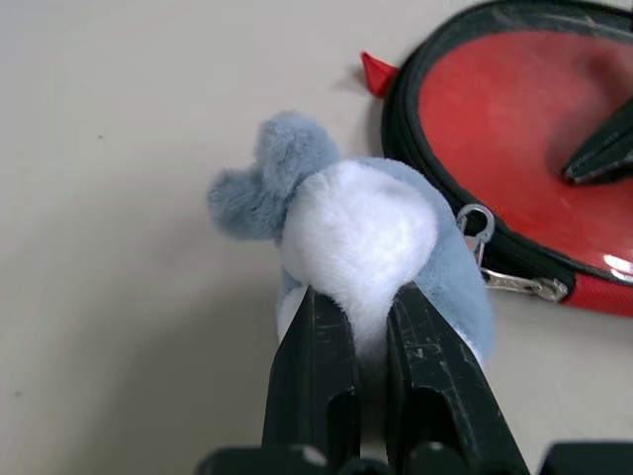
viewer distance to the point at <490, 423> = 56mm.
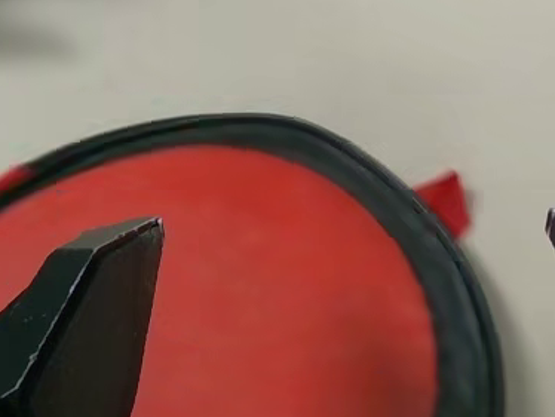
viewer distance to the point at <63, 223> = 193mm.
